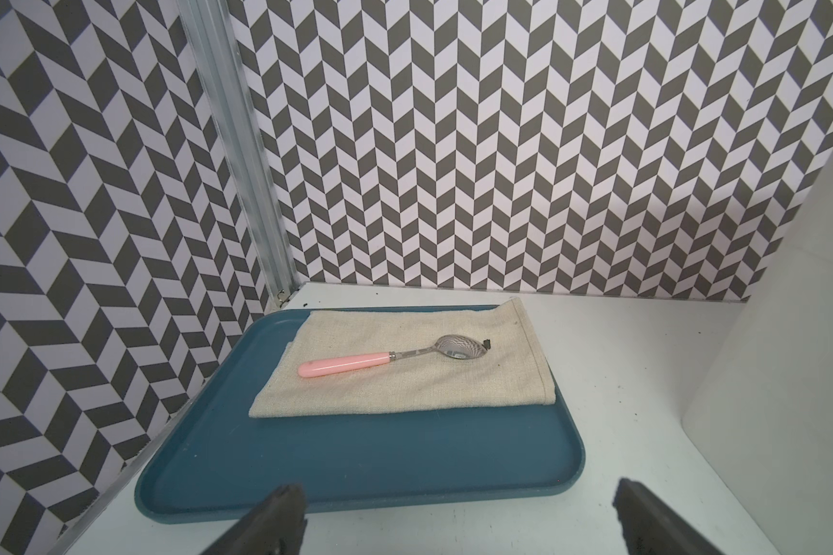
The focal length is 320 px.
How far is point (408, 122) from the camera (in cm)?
40.8
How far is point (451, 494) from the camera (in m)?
0.221
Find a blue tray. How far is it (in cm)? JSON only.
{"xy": [365, 461], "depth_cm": 24.5}
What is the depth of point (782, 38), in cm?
34.8
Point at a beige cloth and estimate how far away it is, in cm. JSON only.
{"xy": [502, 379], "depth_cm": 29.4}
